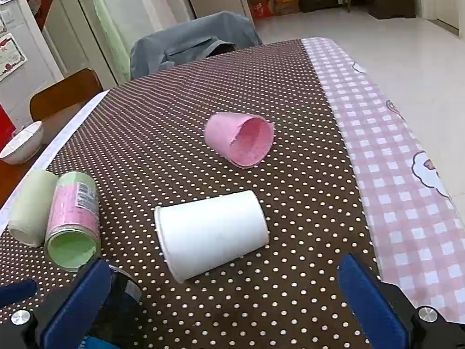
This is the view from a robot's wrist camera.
- Sorting items by how far they are from the camera, farthest first, does the pink cup at (239, 138) come after the white cup at (212, 233)?
- No.
- If the image is covered over from the top downward, is the pink cup at (239, 138) hidden before the white cup at (212, 233)?
- Yes.
